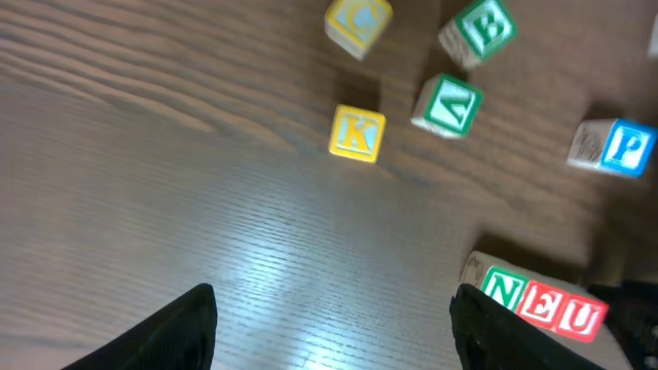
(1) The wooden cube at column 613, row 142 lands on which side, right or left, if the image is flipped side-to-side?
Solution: left
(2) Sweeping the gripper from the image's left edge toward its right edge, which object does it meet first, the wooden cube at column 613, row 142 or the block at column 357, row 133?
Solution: the block
